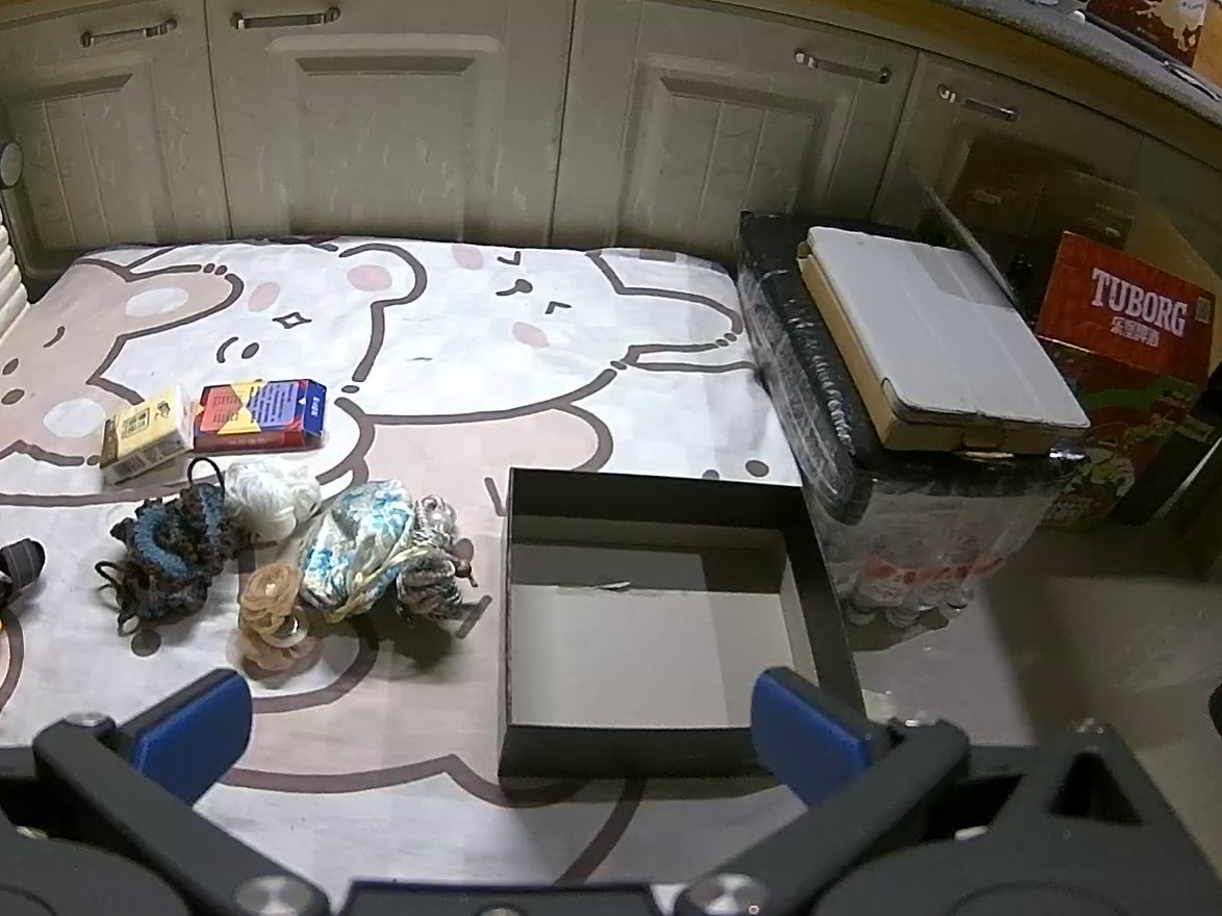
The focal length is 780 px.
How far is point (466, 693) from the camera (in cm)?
44.8
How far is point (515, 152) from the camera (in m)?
0.717
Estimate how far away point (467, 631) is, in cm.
47.7
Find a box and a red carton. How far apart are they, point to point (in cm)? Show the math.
Box: pixel (656, 595), depth ≈ 50.2 cm
Red carton: pixel (1129, 332), depth ≈ 57.7 cm
Offset in the image plane ≈ 56.3 cm
Depth offset = 57.7 - 50.2 = 7.5 cm
Total distance = √(offset in the image plane² + depth offset²) = √(56.3² + 7.5²) = 56.8 cm
